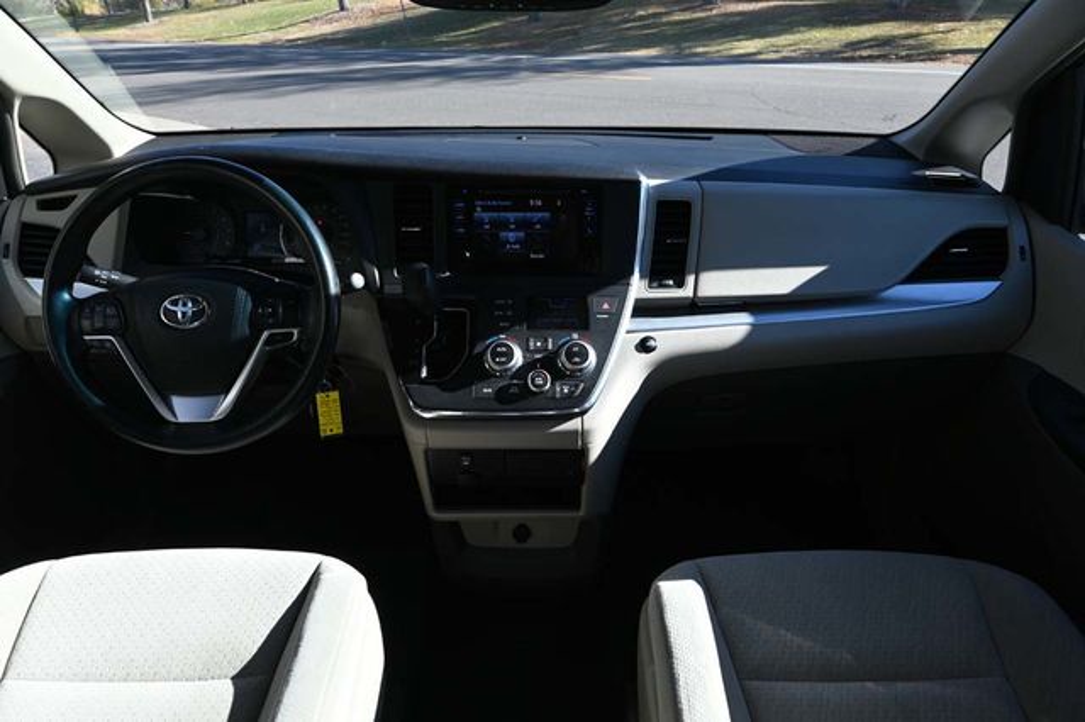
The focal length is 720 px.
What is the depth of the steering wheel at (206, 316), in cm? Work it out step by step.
Endpoints: (42, 305), (340, 305)
Physical span ≈ 39.7 cm
Span in the image = 340 - 42 = 298 px
Depth = focal length × physical span / span in the image = 720 × 39.7 / 298 = 95.9 cm
